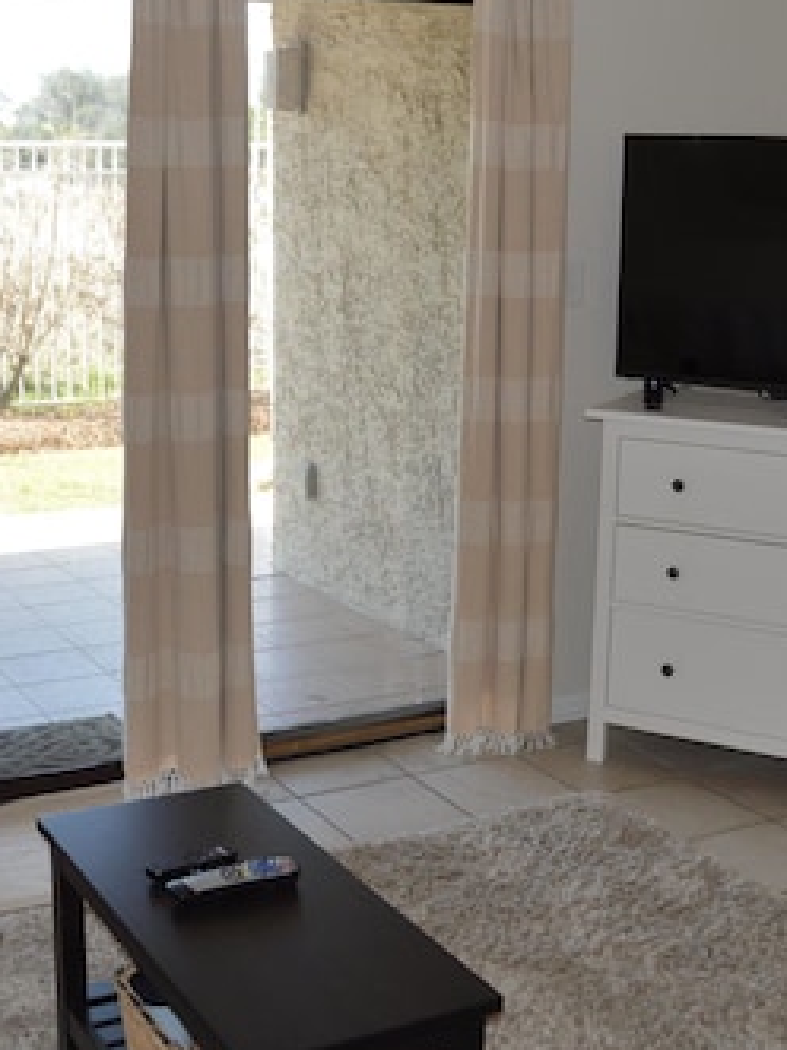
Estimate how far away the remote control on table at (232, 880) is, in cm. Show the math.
Edge pixels: (165, 893), (298, 865)
Real size ≈ 21.2 cm
Size in pixels = sqrt((298 - 165)^2 + (893 - 865)^2) = 136 px
Focal length ≈ 1560 px
Depth = focal length * real size / size in pixels = 1560 * 21.2 / 136 = 243.2 cm
